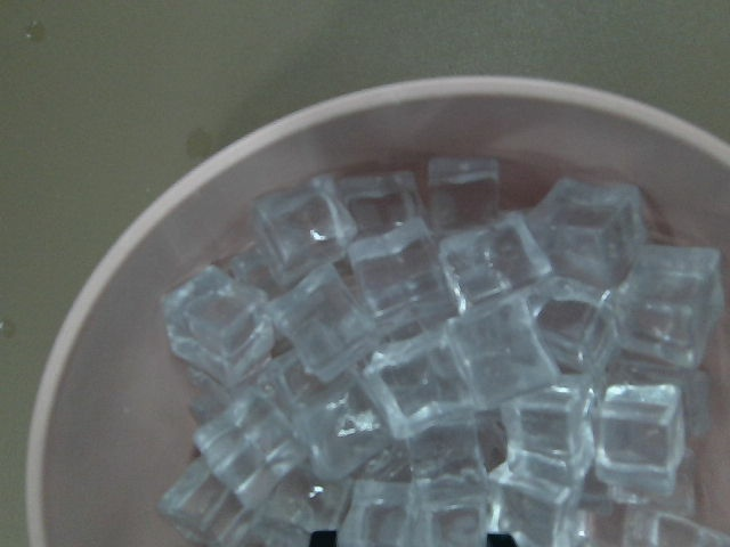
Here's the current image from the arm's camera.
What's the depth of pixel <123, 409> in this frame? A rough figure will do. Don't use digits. one hundred forty-three millimetres
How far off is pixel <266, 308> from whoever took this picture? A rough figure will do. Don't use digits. one hundred fifty millimetres
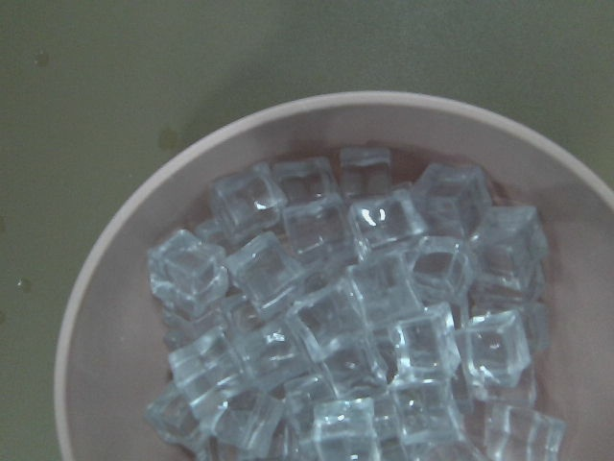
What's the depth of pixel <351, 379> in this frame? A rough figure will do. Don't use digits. one hundred seventy-five millimetres
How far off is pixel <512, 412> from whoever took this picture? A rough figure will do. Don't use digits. one hundred eighty-six millimetres
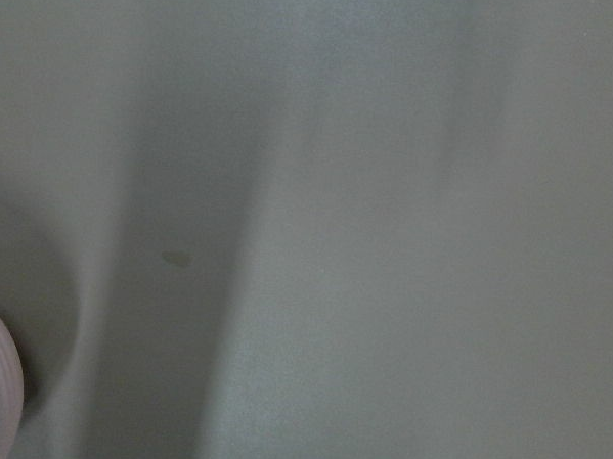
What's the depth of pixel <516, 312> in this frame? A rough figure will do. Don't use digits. three hundred sixty-two millimetres
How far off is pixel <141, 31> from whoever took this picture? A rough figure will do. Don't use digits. three hundred forty-seven millimetres
